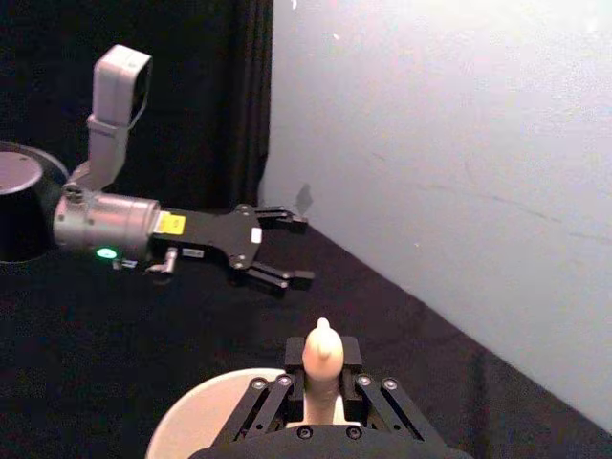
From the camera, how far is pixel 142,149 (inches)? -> It's about 34.9 inches away.
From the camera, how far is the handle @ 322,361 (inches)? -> It's about 5.5 inches away.
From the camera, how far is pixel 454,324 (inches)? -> It's about 19.9 inches away.
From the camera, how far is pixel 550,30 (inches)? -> It's about 14.9 inches away.
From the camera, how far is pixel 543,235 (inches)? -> It's about 15.7 inches away.
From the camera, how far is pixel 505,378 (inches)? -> It's about 15.9 inches away.
